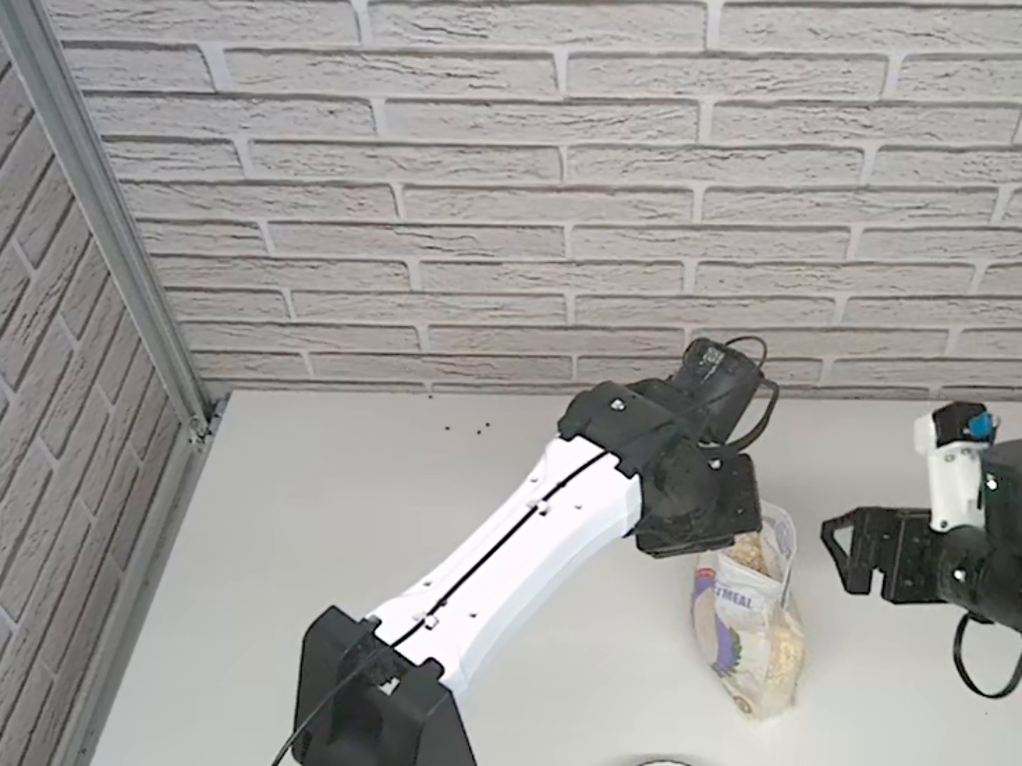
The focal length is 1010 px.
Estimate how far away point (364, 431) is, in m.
1.221
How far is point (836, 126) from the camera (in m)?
0.973
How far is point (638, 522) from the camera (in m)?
0.644
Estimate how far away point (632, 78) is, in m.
0.936
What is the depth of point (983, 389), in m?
1.238
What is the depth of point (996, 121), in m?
0.974
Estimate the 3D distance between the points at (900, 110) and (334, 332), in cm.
66.0
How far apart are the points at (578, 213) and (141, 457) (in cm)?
56.8
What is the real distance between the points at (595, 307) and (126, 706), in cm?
64.3
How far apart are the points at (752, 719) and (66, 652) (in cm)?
67.6
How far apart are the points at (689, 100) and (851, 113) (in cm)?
15.6
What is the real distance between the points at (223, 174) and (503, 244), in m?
0.287
